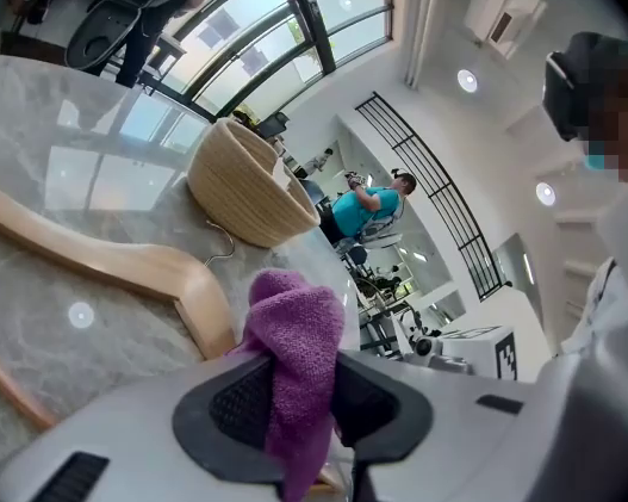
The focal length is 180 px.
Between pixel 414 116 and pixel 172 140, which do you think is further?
pixel 414 116

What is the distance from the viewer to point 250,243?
0.248 metres

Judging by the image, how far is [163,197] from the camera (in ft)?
0.498

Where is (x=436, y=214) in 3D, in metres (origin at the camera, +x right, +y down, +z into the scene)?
(3.108, -0.953, 4.105)

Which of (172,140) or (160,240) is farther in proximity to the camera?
(172,140)

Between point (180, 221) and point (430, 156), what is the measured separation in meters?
5.526

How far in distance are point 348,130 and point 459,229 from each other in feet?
12.874

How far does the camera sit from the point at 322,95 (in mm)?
3389

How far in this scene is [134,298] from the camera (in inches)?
3.20

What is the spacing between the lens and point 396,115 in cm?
403.0

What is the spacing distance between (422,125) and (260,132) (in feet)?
13.713

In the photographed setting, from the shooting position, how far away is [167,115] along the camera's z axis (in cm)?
24.4

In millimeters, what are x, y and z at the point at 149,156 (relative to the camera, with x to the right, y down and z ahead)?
(-200, -121, 157)

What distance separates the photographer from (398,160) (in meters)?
4.144

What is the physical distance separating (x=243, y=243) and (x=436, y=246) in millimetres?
5085

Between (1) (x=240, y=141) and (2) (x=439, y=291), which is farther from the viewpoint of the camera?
(2) (x=439, y=291)

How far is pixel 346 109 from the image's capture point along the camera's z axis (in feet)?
13.603
